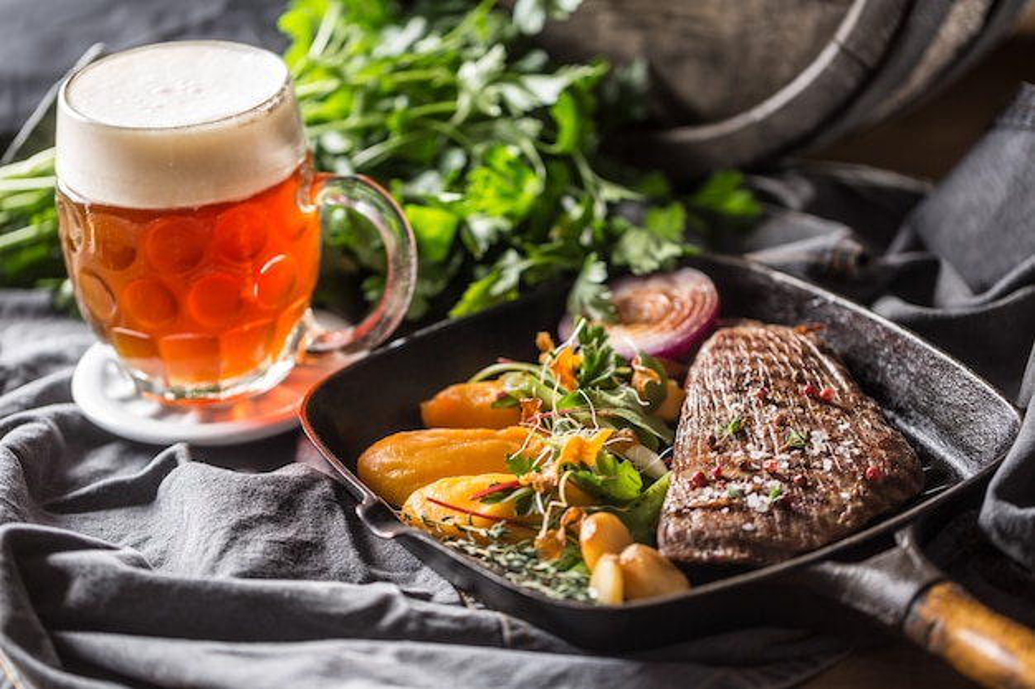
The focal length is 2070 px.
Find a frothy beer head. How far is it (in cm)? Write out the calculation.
Position in the image: (179, 124)
Edges: (57, 141), (298, 114)
Apparent size = √((298 − 57)² + (141 − 114)²) = 243 px
Real size ≈ 9.7 cm
Distance = focal length × real size ÷ apparent size = 2070 × 9.7 ÷ 243 = 82.6 cm
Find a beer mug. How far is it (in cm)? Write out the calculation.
Position in the image: (205, 220)
Edges: (113, 55), (288, 372)
Apparent size = √((288 − 113)² + (372 − 55)²) = 362 px
Real size ≈ 14.8 cm
Distance = focal length × real size ÷ apparent size = 2070 × 14.8 ÷ 362 = 84.6 cm
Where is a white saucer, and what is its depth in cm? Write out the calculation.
Position in the image: (190, 420)
Edges: (75, 400), (356, 357)
Apparent size = √((356 − 75)² + (400 − 357)²) = 284 px
Real size ≈ 11.9 cm
Distance = focal length × real size ÷ apparent size = 2070 × 11.9 ÷ 284 = 86.7 cm
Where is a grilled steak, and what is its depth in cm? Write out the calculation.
Position in the image: (777, 453)
Edges: (658, 546), (857, 387)
Apparent size = √((857 − 658)² + (546 − 387)²) = 255 px
Real size ≈ 9.5 cm
Distance = focal length × real size ÷ apparent size = 2070 × 9.5 ÷ 255 = 77.1 cm
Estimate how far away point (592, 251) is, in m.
0.93
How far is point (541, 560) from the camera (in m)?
0.75
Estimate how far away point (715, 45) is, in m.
1.04
